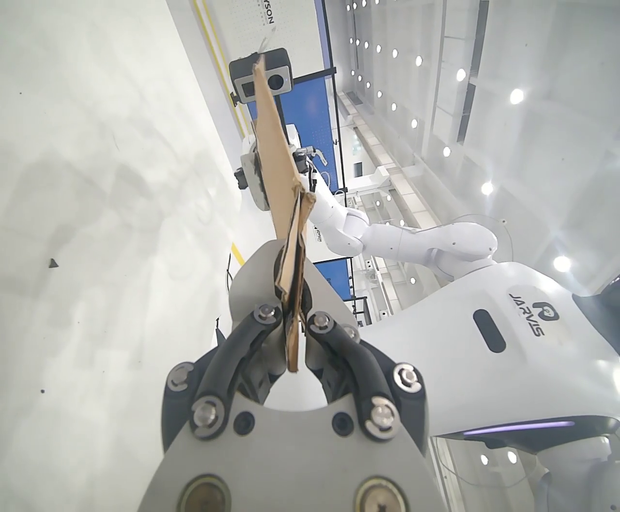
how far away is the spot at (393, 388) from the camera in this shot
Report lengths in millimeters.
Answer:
68 mm
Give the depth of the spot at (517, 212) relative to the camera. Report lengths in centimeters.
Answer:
375.2 cm
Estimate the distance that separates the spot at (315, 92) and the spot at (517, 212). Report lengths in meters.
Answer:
3.920 m
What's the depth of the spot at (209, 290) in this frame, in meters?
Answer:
0.422 m
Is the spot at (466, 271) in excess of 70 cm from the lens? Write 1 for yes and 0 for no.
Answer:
0
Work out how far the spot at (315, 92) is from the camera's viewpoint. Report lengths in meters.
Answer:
2.504 m
